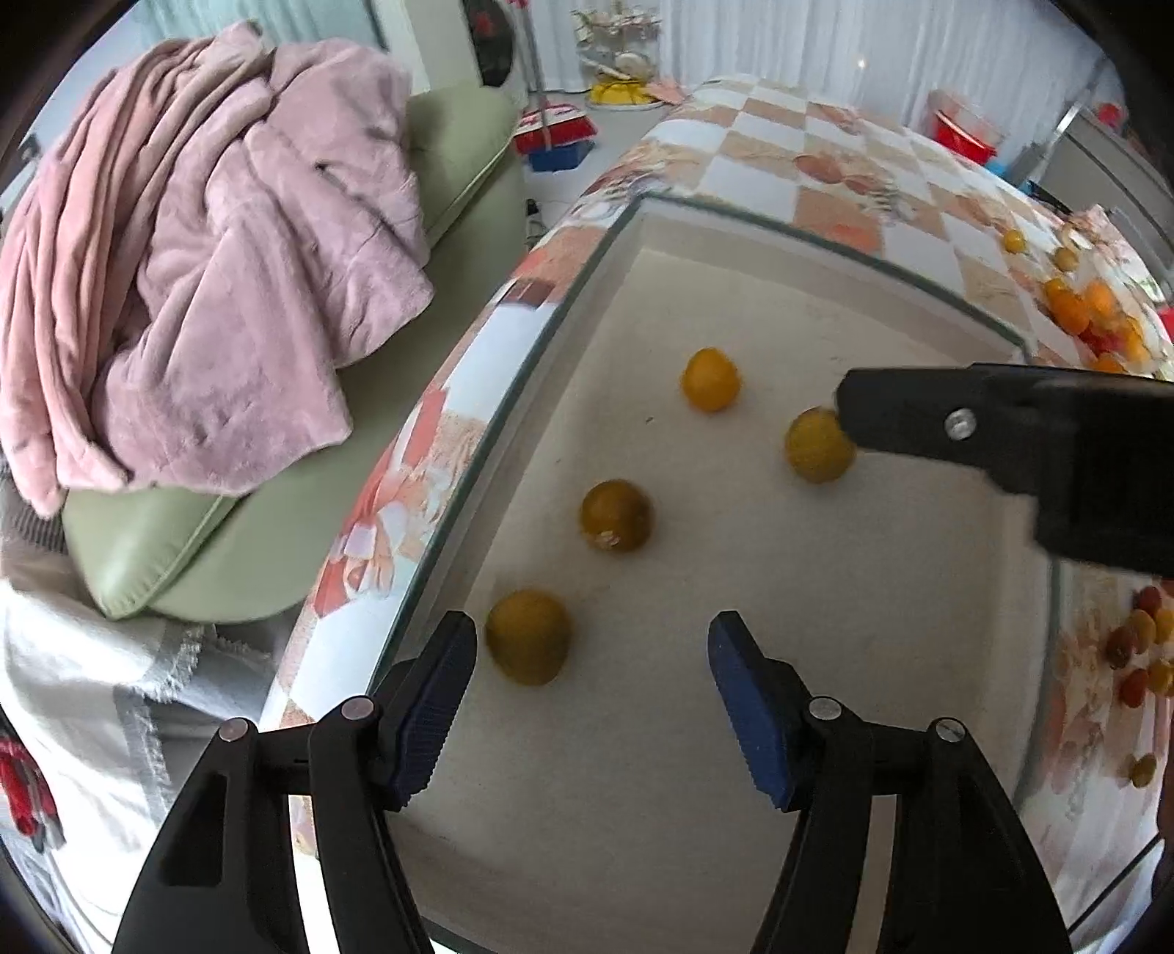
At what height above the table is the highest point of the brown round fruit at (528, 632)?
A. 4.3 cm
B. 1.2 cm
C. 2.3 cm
C
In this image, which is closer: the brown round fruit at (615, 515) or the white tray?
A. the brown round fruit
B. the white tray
A
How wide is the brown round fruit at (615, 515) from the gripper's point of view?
2.3 cm.
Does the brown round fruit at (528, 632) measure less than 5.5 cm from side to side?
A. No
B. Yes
B
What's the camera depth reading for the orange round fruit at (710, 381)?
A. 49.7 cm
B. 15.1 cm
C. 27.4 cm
B
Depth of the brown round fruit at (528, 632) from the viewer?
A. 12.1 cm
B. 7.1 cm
A
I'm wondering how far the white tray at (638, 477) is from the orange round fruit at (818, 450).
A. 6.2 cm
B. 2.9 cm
A
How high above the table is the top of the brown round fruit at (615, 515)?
2.3 cm.
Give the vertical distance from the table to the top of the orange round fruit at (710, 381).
2.3 cm.
